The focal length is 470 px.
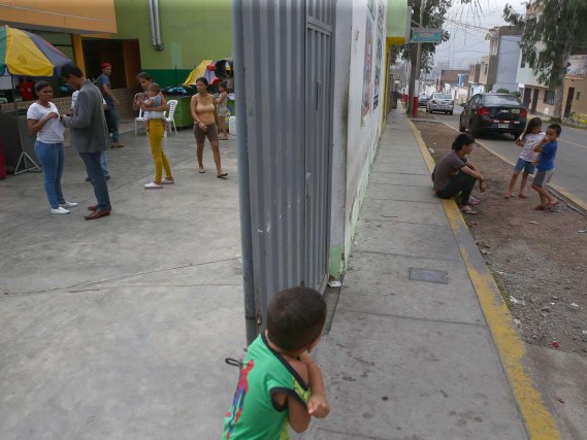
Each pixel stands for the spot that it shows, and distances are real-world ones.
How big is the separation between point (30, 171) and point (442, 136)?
1339 centimetres

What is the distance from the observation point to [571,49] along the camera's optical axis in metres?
30.5

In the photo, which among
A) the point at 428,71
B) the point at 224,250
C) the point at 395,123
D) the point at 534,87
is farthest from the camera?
the point at 428,71

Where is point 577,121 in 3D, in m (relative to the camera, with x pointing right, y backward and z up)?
(17.25, -28.45, 6.02)

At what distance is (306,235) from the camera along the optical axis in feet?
10.2

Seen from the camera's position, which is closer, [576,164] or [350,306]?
[350,306]

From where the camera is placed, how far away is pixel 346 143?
384cm

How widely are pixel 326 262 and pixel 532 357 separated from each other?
5.61 ft

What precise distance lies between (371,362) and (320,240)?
0.99m

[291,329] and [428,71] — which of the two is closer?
[291,329]

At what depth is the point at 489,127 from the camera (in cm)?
1550

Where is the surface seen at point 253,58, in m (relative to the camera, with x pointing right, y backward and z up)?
(-0.16, -1.89, 0.65)

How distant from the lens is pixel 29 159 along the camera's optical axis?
8.10 metres

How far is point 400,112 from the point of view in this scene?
1156 inches

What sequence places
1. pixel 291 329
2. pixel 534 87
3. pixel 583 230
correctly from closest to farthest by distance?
pixel 291 329 → pixel 583 230 → pixel 534 87

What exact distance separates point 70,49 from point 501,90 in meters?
40.8

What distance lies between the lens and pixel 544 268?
5024 mm

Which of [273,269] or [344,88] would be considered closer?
[273,269]

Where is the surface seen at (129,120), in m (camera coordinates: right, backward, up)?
(-5.58, -16.00, 3.40)

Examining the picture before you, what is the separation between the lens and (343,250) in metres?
4.28

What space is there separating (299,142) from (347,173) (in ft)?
4.68

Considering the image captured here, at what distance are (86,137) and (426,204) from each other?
15.5 feet

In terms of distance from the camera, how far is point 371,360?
10.4 feet
